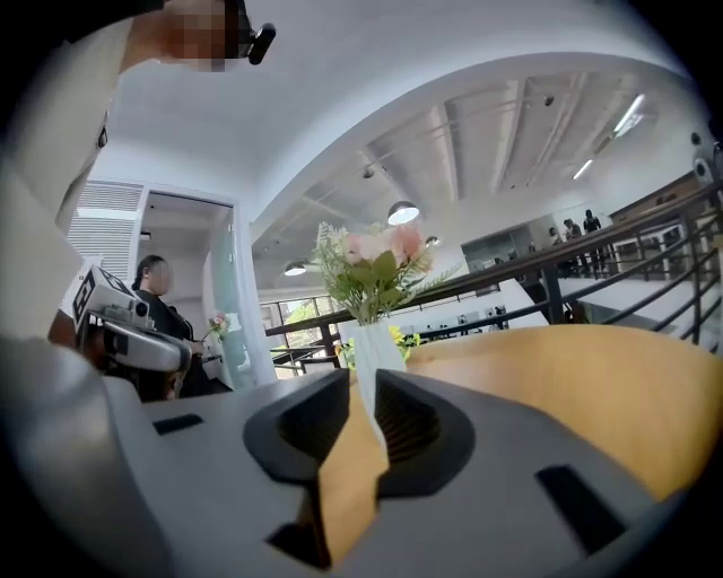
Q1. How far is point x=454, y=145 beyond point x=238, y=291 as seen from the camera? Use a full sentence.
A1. Point x=454, y=145 is farther from the camera than point x=238, y=291 by 1.25 metres.

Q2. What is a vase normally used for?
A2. A vase is normally used for holding and displaying flowers.

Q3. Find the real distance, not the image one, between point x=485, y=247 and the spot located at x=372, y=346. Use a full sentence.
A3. The vector from point x=485, y=247 to the spot located at x=372, y=346 has a length of 6.21 metres.

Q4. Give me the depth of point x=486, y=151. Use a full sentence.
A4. The estimated depth of point x=486, y=151 from the camera is 2.69 metres.

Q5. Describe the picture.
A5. A gripper points toward a white vase of pink flowers on a wooden table, with a dark railing, a doorway and several people in the background.

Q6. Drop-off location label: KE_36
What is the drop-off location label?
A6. The drop-off location label is KE_36.

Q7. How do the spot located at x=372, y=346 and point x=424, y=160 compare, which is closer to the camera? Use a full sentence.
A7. Of the spot located at x=372, y=346 and point x=424, y=160, nearest the camera position is the spot located at x=372, y=346.

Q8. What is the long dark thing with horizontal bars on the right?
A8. It is a railing.

